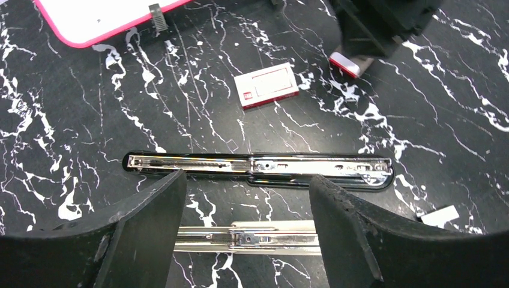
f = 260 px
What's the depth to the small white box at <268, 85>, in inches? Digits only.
12.0
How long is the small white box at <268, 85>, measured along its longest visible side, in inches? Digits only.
2.7
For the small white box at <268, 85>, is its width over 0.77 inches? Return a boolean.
true
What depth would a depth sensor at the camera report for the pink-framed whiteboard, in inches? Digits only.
11.9
